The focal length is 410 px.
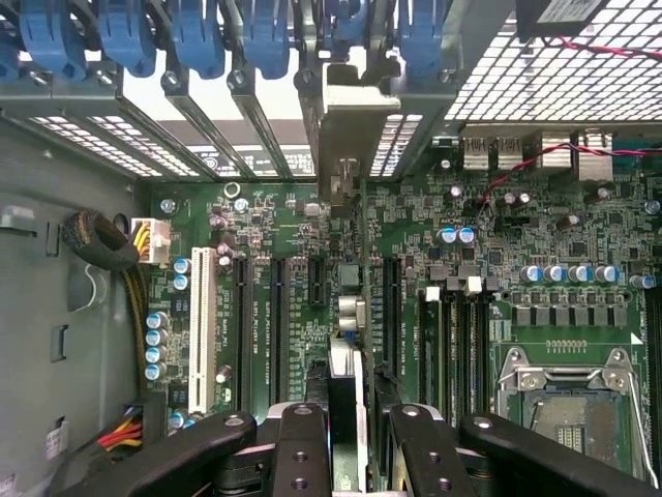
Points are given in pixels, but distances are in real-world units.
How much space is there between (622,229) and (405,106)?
6.83 inches

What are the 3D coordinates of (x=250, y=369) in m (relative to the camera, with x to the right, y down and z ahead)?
(-0.043, 0.063, 0.223)

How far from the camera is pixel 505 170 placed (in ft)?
0.70

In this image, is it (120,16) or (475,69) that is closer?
(120,16)

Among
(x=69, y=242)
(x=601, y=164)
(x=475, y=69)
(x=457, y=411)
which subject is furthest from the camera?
(x=457, y=411)

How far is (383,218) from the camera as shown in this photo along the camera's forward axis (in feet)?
0.75

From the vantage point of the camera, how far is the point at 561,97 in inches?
6.57

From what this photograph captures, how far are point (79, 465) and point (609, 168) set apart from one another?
0.27 m

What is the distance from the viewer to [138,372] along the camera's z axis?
22.8 centimetres

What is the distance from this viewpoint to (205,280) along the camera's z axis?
0.22m

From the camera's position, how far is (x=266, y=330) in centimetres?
22.5

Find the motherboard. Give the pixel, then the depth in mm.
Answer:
[310, 280], 223 mm

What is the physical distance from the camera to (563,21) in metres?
0.10

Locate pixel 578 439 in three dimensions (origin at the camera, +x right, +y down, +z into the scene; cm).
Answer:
(13.3, 10.0, 21.6)

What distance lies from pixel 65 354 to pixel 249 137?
121mm

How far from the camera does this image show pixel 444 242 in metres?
0.23

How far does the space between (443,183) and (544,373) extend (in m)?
0.12

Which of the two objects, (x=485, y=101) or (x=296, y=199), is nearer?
(x=485, y=101)
